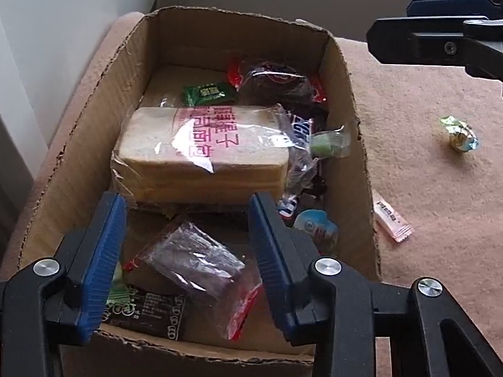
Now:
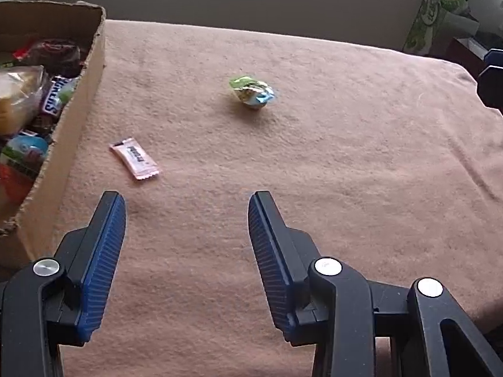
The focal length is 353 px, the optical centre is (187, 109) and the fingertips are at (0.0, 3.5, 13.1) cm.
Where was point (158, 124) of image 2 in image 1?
[392, 172]
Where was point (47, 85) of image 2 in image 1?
[291, 130]
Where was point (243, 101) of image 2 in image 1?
[454, 145]
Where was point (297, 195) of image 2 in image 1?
[502, 245]
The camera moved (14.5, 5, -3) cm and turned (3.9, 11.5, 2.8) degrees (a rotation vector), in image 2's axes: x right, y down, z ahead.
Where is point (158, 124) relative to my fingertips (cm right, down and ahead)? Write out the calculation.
Match in image 1: (392, 172)
Lens distortion: too large to triangulate
Depth by eye ≈ 31.0 cm
Right of the camera = (x - centre x) × depth / focal length = (158 - 187) × 31.0 / 353 = -2.5 cm
Down from the camera = (y - centre y) × depth / focal length = (124 - 109) × 31.0 / 353 = 1.3 cm
Offset = (right, down, depth) - fingertips = (-2.5, 1.3, 31.0) - (0.0, 3.5, 13.1) = (-2.5, -2.2, 17.9) cm
Would the fingertips close on that exact spot? no
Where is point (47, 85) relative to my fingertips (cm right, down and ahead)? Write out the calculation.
Match in image 1: (291, 130)
Lens distortion: small
With the camera's turn undone = (291, 130) rotated by (-3.9, -11.5, -2.8) degrees = (219, 150)
Shift in x = 219 - 47 = 172 px
Pixels from centre = 219 - 187 = 32 px
Depth = (focal length × move right - pixels from centre × move ahead) / shift = (353 × 14.5 - 32 × (-3)) / 172 = (5118.5 - (-96)) / 172 = 5214.5 / 172 = 30.3 cm
Right of the camera ≈ -12.8 cm
Down from the camera ≈ -2.2 cm
Offset = (right, down, depth) - fingertips = (-12.8, -2.2, 30.3) - (0.0, 3.5, 13.1) = (-12.8, -5.7, 17.2) cm
Would the fingertips close on that exact spot? no
